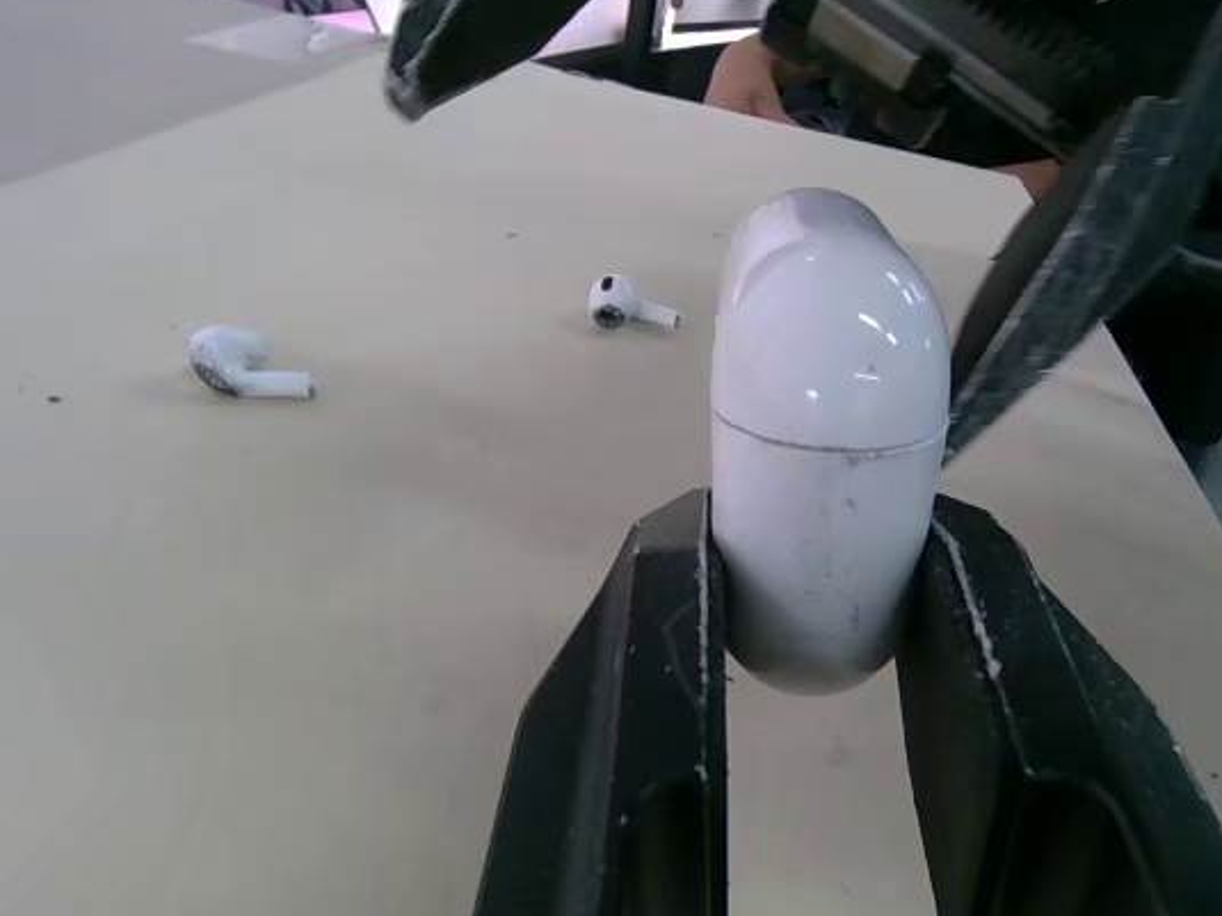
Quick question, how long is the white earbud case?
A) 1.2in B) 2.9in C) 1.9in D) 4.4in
C) 1.9in
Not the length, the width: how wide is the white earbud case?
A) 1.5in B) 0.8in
B) 0.8in
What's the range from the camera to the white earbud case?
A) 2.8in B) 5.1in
A) 2.8in
